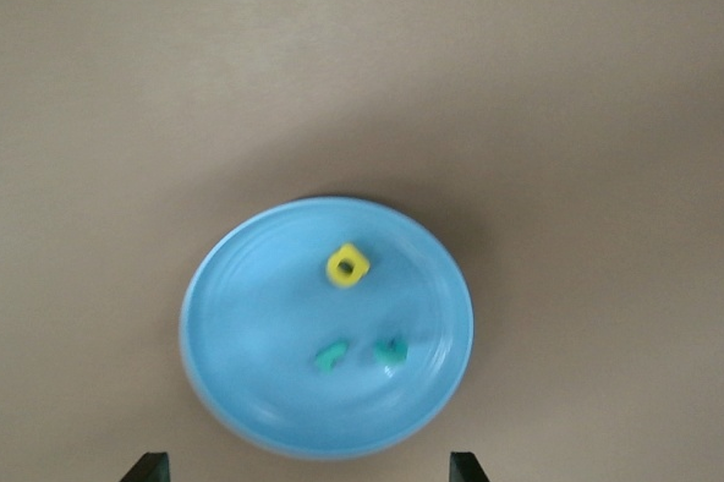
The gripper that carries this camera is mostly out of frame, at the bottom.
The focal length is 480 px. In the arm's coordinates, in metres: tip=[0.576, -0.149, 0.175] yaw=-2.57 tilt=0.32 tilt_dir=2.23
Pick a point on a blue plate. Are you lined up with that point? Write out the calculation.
Blue plate: at (262, 307)
Where the gripper would land: (317, 272)
Error right in the picture ~ -0.040 m
Error up in the picture ~ -0.023 m
Picture right, in the arm's axes = (cos(yaw), sin(yaw)) = (cos(-2.57), sin(-2.57)) = (-0.841, -0.541)
Picture up, in the arm's axes = (-sin(yaw), cos(yaw)) = (0.541, -0.841)
Move = error right * picture right + error up * picture up = -0.040 * (-0.841, -0.541) + (-0.023) * (0.541, -0.841) = (0.021, 0.041) m
Target = tip + move = (0.576, -0.149) + (0.021, 0.041) = (0.597, -0.108) m
Length of the move = sqrt(0.021**2 + 0.041**2) = 0.046 m
Lined up (within 0.02 m)? 0.046 >= 0.02, so no
